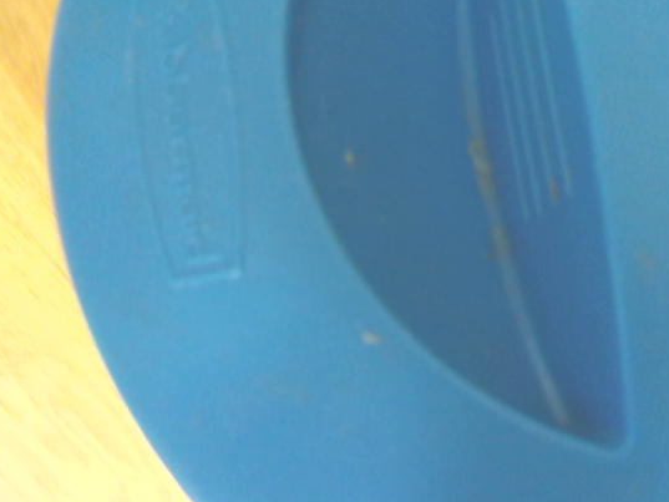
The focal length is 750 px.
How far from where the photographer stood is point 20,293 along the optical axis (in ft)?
1.12

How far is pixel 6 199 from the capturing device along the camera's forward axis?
0.32 meters

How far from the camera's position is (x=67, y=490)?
39.8cm

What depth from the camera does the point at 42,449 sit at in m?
0.38

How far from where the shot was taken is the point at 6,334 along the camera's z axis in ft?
1.14

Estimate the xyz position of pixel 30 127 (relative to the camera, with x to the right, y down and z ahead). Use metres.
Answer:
(-0.121, -0.049, 0.306)

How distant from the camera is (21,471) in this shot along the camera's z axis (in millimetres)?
386

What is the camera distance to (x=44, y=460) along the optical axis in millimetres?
386

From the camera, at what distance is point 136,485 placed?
1.325ft

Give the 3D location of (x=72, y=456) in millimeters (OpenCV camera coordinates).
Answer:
(-132, 104, 388)

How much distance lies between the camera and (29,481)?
390mm

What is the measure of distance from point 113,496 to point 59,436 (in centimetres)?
5.0

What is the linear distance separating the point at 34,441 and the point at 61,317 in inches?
2.91

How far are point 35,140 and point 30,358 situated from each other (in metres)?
0.11

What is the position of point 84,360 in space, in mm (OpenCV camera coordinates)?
(-118, 52, 362)
